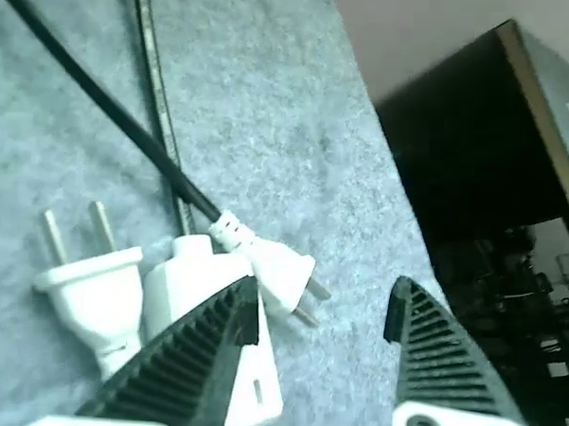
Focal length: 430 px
<question>Please determine how far apart point (423, 356) and point (222, 338) are. Answer in centimeters. No need to be exact.</question>
<answer>about 5 cm</answer>
<question>Give me the direct distance from point (437, 363) to point (189, 386). Answer in centimeters. No need to be exact.</question>
<answer>about 5 cm</answer>
<question>Let me know the depth of point (423, 356). Answer in centimeters. No need to be exact.</question>
<answer>about 9 cm</answer>
<question>How far off is point (437, 363) from whoever took this picture in centimeters? No need to be exact.</question>
<answer>about 9 cm</answer>
<question>In the actual world, point (203, 321) is how far from point (464, 390) in centimeters? No need to be exact.</question>
<answer>about 6 cm</answer>
<question>Is point (222, 338) less than 7.2 cm away from where the picture was taken? (yes/no)</question>
<answer>no</answer>
<question>which one is more distant point (203, 321) or point (464, 390)</question>
<answer>point (203, 321)</answer>
<question>Checking: how far is point (189, 386) from my camera right now in centimeters? No need to be exact.</question>
<answer>about 9 cm</answer>
